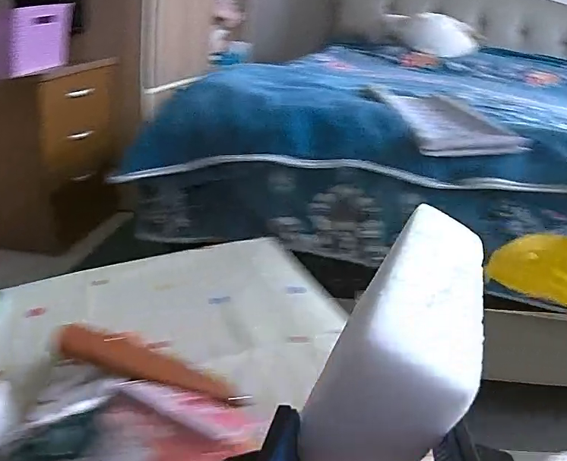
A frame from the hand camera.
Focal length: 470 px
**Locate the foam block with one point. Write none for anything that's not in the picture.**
x=404, y=355

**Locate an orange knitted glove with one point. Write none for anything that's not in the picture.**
none

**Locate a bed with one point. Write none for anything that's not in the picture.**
x=518, y=150

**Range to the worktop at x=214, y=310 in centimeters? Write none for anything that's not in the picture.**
42.6 centimeters from the camera.

